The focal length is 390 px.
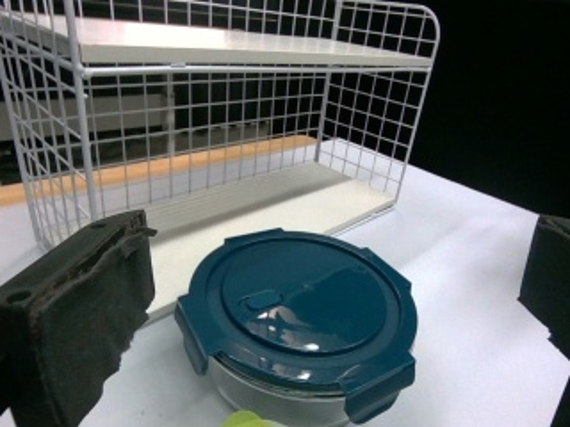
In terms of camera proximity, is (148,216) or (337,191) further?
(337,191)

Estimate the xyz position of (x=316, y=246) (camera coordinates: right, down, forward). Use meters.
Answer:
(0.024, 0.025, 0.297)

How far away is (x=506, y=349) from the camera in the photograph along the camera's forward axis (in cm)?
31.7

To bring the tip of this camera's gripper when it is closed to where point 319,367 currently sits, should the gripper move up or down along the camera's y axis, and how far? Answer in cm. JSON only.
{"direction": "down", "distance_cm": 7.4}

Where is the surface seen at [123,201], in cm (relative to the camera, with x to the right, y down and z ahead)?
(-18.3, -1.3, 44.5)

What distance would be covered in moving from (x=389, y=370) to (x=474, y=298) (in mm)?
215

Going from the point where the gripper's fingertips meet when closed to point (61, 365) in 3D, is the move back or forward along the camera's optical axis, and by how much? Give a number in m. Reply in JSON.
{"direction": "back", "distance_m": 0.054}

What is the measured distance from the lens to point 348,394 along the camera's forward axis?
7.46 inches

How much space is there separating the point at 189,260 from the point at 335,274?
148mm

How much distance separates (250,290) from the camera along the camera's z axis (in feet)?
0.80

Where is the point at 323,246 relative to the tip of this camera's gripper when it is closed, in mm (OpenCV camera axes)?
(15, 19, 186)

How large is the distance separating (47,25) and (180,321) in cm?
18.1

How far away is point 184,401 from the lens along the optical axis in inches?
9.71

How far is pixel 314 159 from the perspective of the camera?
623 millimetres

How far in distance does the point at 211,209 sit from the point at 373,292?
0.789 ft

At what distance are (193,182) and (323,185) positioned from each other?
0.17 metres

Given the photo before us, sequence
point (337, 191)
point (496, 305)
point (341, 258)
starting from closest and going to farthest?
point (341, 258) → point (496, 305) → point (337, 191)

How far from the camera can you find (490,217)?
54.3cm

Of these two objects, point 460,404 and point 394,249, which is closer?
point 460,404

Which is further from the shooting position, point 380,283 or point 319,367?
point 380,283

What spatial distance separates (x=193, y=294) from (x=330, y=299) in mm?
86

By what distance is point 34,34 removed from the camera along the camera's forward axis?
0.23 metres

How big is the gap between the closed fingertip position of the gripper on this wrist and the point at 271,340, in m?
0.12

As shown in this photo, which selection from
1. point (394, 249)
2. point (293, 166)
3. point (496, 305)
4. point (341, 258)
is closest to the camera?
point (341, 258)

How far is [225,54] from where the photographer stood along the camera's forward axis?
25.1 cm

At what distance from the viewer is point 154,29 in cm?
31.9

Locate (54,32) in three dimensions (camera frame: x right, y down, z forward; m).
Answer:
(-0.119, -0.094, 0.203)
